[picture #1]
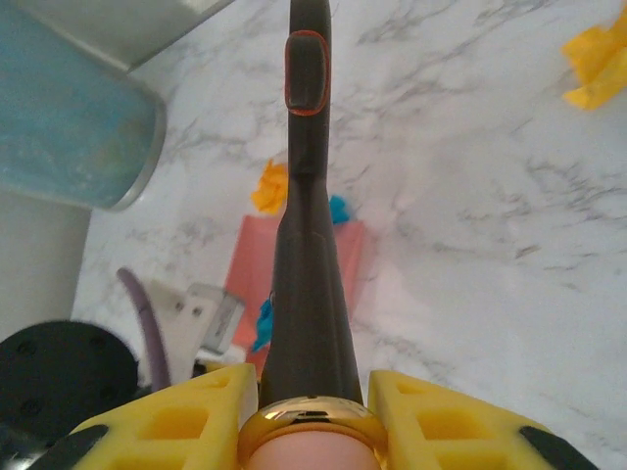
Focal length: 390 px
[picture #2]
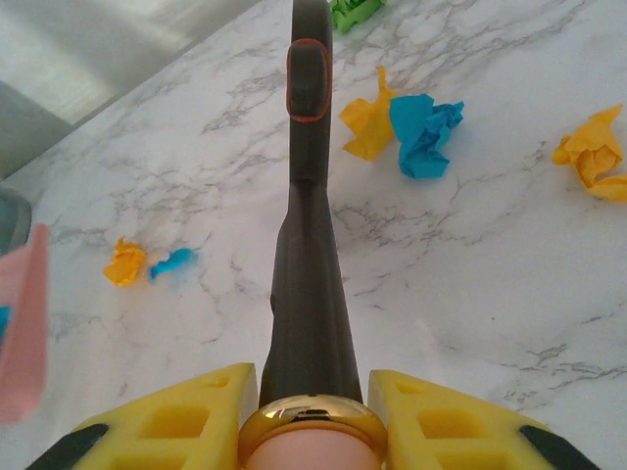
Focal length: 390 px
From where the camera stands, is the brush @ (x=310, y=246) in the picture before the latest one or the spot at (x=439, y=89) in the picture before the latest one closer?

brush @ (x=310, y=246) in the picture before the latest one

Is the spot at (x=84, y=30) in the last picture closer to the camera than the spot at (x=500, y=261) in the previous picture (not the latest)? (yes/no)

No

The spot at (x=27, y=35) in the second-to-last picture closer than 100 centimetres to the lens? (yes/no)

Yes

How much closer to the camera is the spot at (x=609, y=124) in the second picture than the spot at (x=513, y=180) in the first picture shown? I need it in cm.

5.6

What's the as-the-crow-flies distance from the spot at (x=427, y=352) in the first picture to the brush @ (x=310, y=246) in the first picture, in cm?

19.5

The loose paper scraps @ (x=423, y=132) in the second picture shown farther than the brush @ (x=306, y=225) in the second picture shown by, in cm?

13.4

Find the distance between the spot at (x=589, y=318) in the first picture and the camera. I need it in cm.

22.3

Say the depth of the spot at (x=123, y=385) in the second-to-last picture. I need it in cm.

17.0

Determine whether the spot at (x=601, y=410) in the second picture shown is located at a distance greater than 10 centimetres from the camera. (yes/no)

Yes

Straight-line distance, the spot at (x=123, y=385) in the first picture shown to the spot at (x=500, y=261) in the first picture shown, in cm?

23.4

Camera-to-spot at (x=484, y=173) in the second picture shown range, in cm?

24.9

